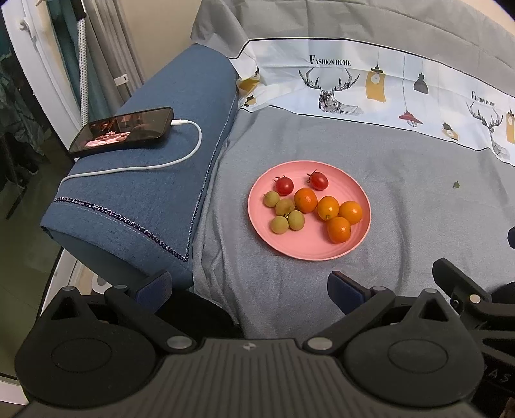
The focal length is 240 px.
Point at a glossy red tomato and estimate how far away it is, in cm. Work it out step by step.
Pixel: (319, 182)
Edges: (311, 173), (325, 188)
Apparent span = √((325 - 311)² + (188 - 173)²) = 21 px
Real span ≈ 3.6 cm
Distance from the camera = focal length × real span / apparent span = 240 × 3.6 / 21 = 41.1 cm
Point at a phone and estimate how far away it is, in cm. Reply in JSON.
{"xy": [135, 129], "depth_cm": 28.7}
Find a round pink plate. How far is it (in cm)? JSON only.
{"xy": [310, 244], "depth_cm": 35.2}
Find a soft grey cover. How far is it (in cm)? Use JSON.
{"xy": [422, 219], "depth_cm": 35.5}
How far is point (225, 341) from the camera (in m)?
0.060
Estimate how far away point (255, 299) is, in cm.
31.4
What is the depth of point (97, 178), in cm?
24.8
